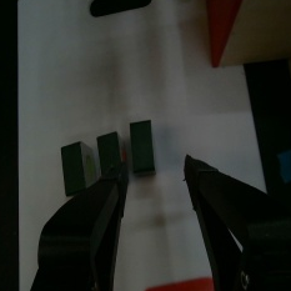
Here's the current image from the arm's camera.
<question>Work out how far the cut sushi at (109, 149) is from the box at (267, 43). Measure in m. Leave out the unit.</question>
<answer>0.176</answer>
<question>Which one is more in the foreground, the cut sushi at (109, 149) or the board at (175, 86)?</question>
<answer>cut sushi</answer>
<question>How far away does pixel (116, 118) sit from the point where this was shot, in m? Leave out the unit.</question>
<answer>0.228</answer>
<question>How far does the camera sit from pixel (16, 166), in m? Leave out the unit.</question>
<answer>0.227</answer>
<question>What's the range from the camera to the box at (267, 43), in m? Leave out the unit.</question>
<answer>0.191</answer>
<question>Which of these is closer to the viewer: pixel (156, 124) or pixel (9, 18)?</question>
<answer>pixel (156, 124)</answer>
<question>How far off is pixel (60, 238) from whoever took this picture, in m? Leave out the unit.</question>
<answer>0.071</answer>
